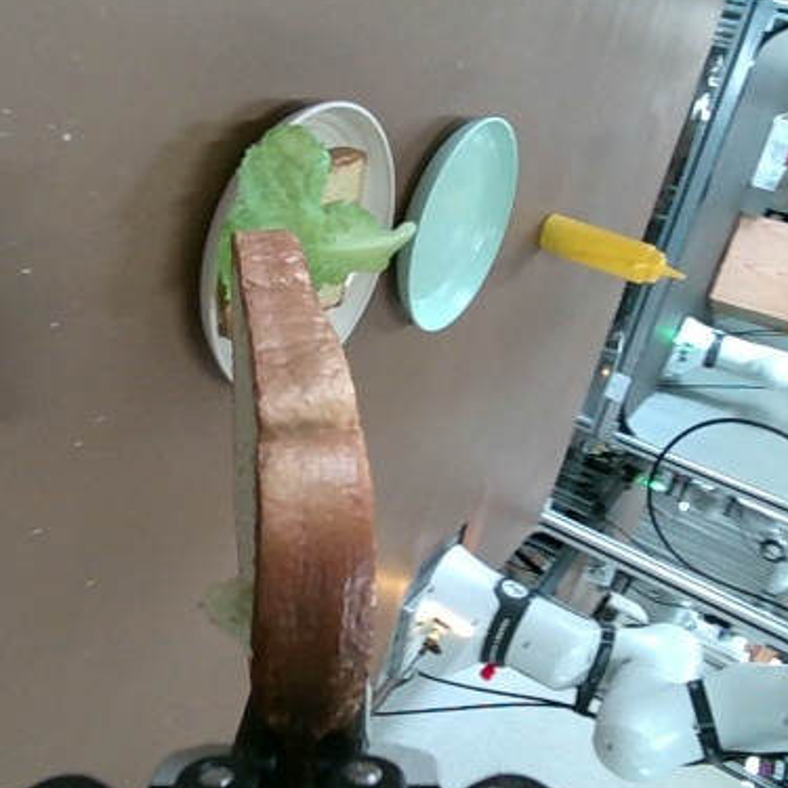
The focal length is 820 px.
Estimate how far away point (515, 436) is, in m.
1.34
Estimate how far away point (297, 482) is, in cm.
12.3
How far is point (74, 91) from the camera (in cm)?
36.4
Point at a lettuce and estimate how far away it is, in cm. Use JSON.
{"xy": [284, 171], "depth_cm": 44.0}
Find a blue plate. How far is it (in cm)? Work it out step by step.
Location: (467, 188)
Opposite edges: (417, 324), (495, 117)
Apparent size = sqrt((495 - 417)**2 + (324 - 117)**2) = 221 px
Actual size ~ 19.4 cm
Depth = focal length * actual size / apparent size = 820 * 19.4 / 221 = 72.0 cm
